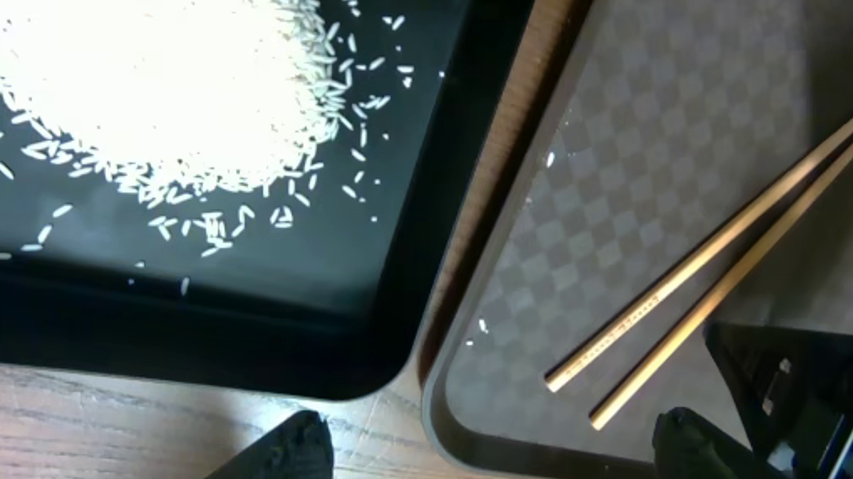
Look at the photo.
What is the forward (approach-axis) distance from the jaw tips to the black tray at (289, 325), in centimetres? 12.1 cm.
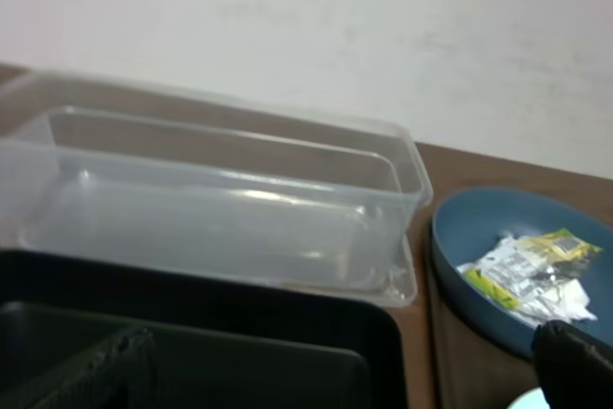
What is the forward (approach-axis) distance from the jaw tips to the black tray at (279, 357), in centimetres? 13.2 cm.
